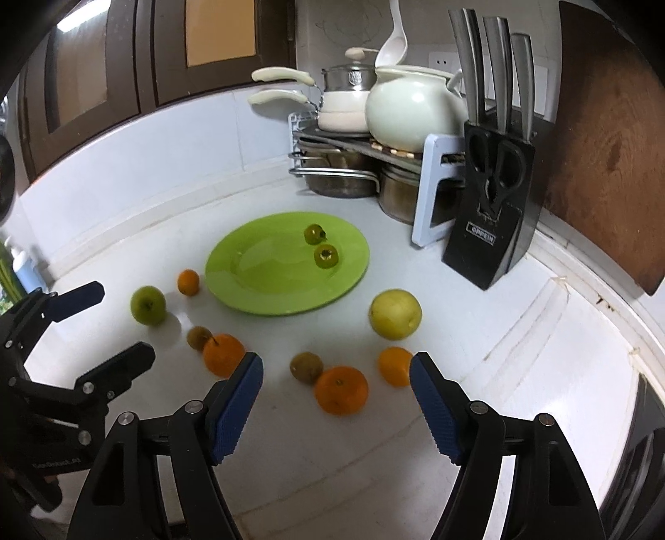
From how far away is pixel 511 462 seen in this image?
0.473 feet

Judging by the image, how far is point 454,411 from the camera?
0.07m

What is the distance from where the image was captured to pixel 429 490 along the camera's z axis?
14.2 cm

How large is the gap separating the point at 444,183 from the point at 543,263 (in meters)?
0.23

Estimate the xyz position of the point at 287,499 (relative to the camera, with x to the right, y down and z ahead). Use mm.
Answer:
(-37, 162, 142)

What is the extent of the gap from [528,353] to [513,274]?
0.15 meters

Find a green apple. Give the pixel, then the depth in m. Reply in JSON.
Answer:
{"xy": [149, 305], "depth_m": 0.245}

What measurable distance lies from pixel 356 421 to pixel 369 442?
0.02 meters

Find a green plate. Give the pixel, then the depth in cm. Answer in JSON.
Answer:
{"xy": [266, 286], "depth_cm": 30.7}

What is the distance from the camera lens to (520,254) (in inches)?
12.40

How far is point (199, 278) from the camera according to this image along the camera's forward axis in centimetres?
32.8

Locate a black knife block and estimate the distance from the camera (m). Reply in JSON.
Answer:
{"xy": [491, 232], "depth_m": 0.265}

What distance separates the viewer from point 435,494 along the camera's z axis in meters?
0.14

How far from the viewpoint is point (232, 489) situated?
0.469 feet

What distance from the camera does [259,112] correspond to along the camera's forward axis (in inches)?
18.45

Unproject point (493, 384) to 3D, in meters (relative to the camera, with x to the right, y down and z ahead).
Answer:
(0.157, 0.097, 0.206)

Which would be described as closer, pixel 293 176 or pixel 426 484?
pixel 426 484

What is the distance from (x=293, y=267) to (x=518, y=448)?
1.024 ft

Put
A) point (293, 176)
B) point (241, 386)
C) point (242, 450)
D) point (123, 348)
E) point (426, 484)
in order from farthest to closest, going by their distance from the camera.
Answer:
1. point (293, 176)
2. point (123, 348)
3. point (242, 450)
4. point (426, 484)
5. point (241, 386)

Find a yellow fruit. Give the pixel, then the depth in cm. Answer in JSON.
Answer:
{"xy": [395, 314], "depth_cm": 22.6}

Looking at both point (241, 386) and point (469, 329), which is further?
point (469, 329)
